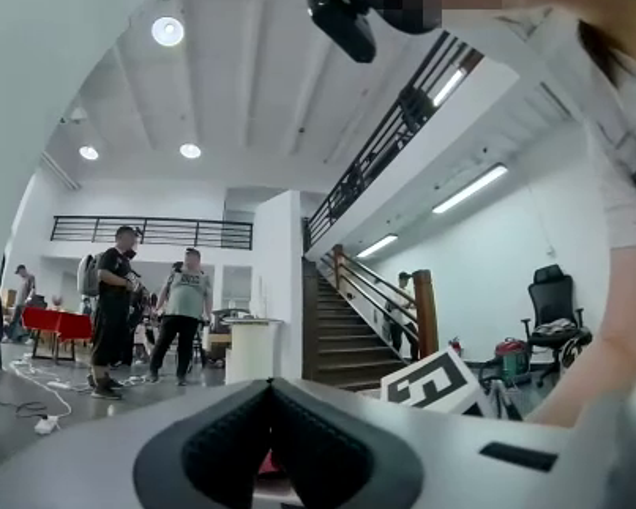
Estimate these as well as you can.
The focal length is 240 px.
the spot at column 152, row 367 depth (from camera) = 215.2 centimetres
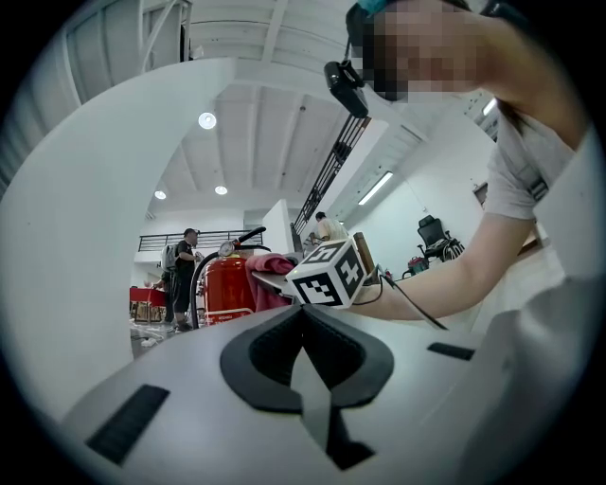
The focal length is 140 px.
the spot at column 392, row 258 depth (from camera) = 331.8 centimetres
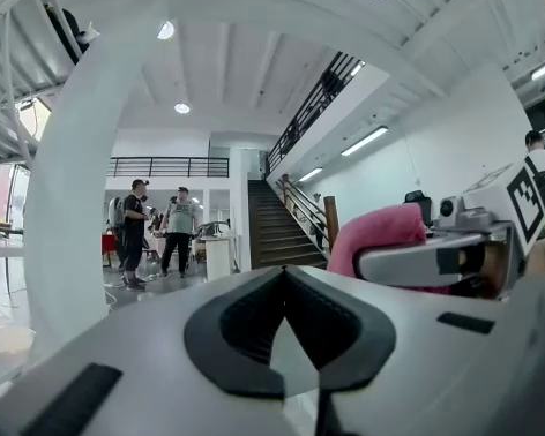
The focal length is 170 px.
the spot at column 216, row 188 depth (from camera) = 632.5 centimetres
